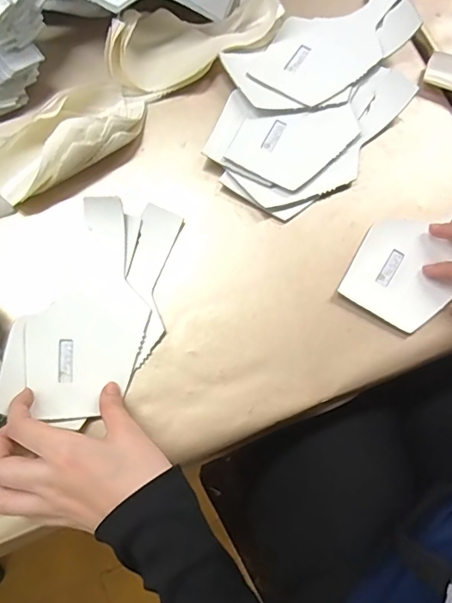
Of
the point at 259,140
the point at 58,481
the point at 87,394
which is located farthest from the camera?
the point at 259,140

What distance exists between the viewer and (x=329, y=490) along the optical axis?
44.3 centimetres

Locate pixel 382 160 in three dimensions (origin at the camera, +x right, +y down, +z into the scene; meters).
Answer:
(0.139, -0.126, 0.436)

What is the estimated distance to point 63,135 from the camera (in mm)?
391

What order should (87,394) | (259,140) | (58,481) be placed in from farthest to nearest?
(259,140)
(87,394)
(58,481)

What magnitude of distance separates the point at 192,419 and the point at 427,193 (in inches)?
11.06

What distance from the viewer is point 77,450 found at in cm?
31.2

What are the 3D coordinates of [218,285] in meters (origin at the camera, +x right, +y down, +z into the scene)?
(-0.006, -0.013, 0.408)

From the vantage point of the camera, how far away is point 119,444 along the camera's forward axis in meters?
0.323

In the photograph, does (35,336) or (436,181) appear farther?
(436,181)

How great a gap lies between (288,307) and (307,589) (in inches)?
9.44

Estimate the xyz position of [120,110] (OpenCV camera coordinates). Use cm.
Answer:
(-9.5, -17.2, 43.5)

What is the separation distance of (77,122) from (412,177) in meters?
0.292

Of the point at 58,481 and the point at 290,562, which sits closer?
the point at 58,481

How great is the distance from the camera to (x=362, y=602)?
411 mm

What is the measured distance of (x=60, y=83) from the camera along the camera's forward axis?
45.0cm

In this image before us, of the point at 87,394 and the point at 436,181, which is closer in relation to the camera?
the point at 87,394

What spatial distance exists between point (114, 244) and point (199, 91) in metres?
0.164

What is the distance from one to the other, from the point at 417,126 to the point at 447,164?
0.147 ft

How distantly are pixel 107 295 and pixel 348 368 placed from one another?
20.3cm

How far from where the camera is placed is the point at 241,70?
0.439m

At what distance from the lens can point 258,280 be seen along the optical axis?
41.0cm

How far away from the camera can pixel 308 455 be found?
0.453m
